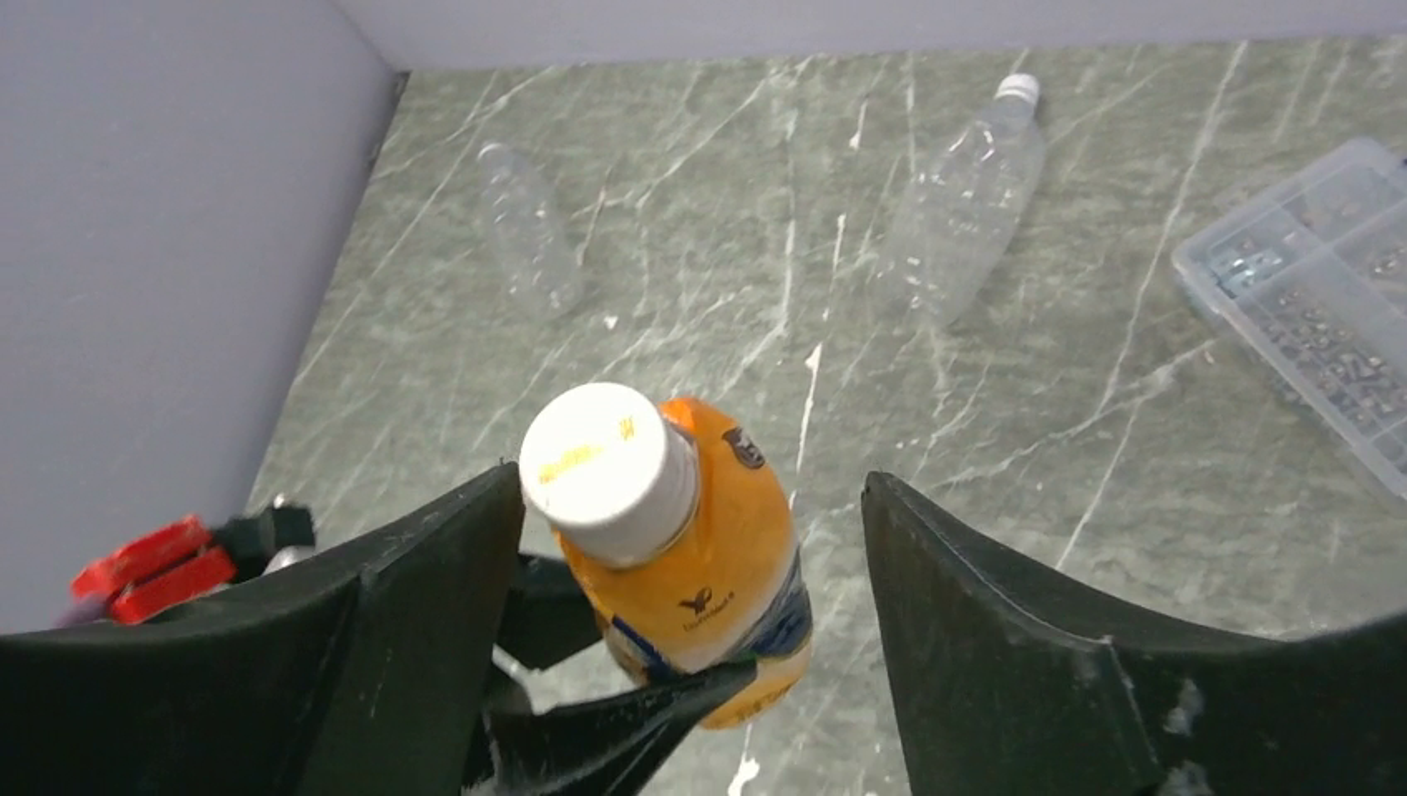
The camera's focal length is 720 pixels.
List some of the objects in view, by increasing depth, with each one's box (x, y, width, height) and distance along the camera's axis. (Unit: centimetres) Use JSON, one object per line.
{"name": "clear plastic organizer box", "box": [1173, 139, 234, 360], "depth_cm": 43.1}
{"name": "clear plastic bottle", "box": [871, 73, 174, 254], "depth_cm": 52.2}
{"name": "clear plastic bottle", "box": [478, 143, 106, 175], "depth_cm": 66.6}

